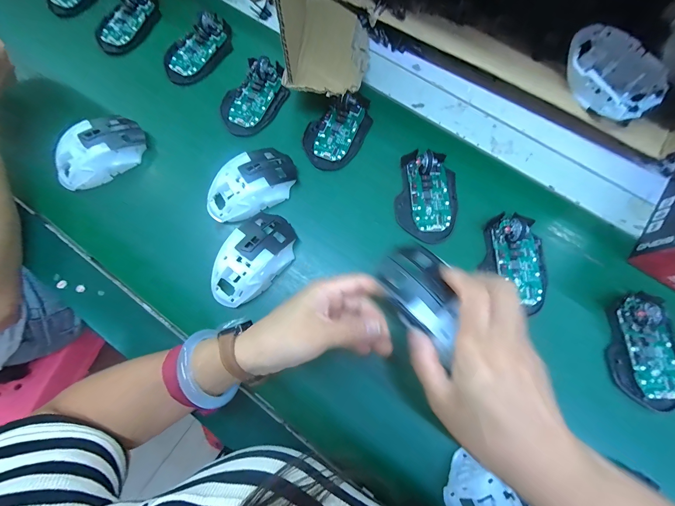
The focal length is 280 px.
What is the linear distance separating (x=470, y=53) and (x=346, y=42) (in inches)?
6.67

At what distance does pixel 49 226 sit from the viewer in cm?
35.1

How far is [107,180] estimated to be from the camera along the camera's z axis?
362 mm

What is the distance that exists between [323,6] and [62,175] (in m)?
0.40

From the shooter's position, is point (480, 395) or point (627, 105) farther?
point (627, 105)

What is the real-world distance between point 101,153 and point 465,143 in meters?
0.46

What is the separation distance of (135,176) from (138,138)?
0.05 meters

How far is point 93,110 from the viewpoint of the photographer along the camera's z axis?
1.372ft

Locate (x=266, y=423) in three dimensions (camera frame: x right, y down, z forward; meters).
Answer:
(-0.074, 0.177, 0.295)

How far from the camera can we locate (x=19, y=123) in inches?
14.43

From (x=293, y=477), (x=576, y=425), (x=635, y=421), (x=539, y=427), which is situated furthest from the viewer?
(x=576, y=425)

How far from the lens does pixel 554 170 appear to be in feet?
1.19

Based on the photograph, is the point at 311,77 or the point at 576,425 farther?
the point at 576,425

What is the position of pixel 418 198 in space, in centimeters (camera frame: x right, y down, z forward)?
(10.0, -6.7, 34.9)

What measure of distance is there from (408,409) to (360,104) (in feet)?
1.23

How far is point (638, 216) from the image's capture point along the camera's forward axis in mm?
348

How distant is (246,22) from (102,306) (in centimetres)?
57.4

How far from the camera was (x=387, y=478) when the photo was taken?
0.28 m

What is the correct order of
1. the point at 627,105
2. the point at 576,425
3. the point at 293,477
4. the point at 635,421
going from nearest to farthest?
the point at 293,477, the point at 627,105, the point at 635,421, the point at 576,425

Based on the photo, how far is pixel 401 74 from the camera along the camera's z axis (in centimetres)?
39.9

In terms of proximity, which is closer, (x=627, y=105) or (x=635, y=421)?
(x=627, y=105)

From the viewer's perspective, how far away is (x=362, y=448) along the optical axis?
29.3 centimetres

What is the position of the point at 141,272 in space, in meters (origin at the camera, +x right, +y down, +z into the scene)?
(-0.341, 0.035, 0.493)
